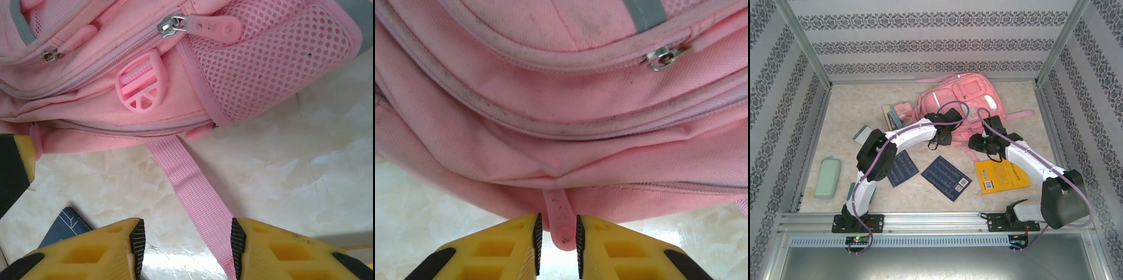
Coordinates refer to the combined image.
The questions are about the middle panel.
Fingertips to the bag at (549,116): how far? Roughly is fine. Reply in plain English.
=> From the fingertips, the distance to the bag at (549,116) comes to 4 cm.
